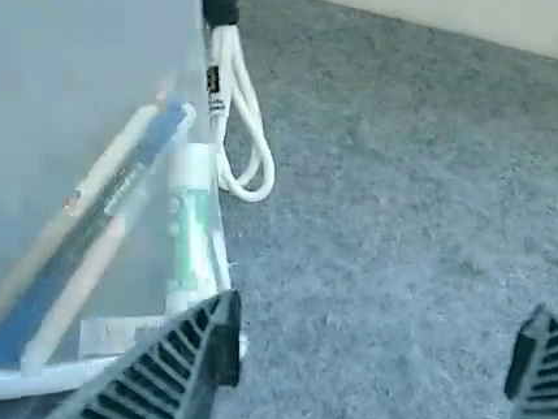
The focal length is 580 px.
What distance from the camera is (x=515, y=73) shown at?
0.47 metres

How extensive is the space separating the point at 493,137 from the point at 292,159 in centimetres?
15.4

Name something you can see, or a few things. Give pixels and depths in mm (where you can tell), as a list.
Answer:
- white-and-green tube [190,224]
- small pale label [117,336]: 270 mm

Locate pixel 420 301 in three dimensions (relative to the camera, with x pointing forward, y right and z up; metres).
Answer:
(0.319, 0.077, -0.050)

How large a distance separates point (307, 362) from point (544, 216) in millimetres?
194

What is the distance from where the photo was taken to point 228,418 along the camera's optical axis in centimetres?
26.5

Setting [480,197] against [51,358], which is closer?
[51,358]

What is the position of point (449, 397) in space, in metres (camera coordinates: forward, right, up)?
(0.289, 0.083, -0.092)

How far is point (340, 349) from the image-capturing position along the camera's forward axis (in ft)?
0.96

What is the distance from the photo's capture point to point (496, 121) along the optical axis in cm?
42.4

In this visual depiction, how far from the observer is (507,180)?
1.280 feet

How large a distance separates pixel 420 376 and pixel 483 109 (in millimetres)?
222

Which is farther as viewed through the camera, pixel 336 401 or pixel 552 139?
pixel 552 139

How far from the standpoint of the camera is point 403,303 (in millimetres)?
316

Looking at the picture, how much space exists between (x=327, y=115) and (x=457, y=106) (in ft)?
0.34

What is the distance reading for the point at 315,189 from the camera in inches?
13.87

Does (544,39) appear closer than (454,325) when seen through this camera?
No

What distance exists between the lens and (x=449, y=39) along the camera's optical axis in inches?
18.81
